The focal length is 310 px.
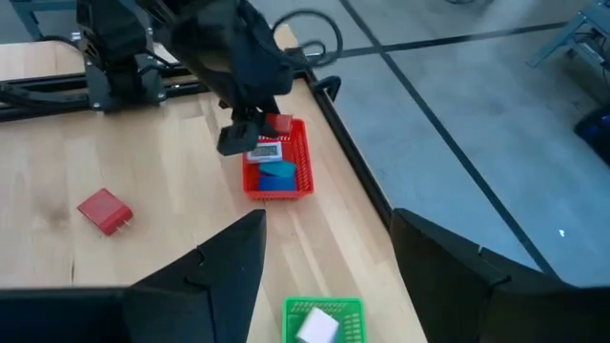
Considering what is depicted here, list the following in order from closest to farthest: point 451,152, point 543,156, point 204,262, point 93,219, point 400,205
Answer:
point 204,262 < point 93,219 < point 400,205 < point 451,152 < point 543,156

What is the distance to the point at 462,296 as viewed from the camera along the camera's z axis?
0.067 metres

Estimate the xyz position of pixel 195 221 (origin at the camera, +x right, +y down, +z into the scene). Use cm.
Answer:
(-17.4, 8.4, 49.8)

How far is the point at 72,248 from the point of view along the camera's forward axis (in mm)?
440

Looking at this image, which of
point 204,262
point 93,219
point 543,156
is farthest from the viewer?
point 543,156

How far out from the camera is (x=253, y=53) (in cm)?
31.6

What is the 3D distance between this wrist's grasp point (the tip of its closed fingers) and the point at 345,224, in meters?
0.455

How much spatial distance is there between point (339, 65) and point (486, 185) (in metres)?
1.205

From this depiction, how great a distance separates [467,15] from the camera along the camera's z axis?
2880mm

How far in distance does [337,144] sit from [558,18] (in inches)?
155.40

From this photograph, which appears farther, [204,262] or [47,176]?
[47,176]

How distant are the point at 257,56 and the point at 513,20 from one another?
3.681m

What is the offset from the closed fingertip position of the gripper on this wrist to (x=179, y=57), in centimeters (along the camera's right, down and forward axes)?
(-15.0, -14.4, 23.7)

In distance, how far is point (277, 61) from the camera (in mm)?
360

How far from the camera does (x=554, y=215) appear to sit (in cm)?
182.4

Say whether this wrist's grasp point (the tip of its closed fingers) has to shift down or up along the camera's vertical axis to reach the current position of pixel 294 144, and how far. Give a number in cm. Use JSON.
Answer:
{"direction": "up", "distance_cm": 6.7}

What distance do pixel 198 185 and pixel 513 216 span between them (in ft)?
6.107

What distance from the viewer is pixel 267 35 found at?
0.321 meters

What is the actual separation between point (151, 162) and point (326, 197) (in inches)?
12.39

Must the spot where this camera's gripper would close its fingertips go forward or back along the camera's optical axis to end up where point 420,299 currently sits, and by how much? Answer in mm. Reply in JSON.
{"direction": "back", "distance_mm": 23}

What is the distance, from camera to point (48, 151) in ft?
1.654

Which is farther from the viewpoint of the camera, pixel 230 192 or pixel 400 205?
pixel 400 205

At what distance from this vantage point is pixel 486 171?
6.217ft

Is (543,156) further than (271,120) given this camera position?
Yes

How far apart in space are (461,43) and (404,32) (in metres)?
0.538

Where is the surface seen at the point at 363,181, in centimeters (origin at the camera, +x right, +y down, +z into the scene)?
(11.5, 2.3, 59.8)

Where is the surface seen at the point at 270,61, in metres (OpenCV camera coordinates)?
(-0.038, -0.121, 0.347)
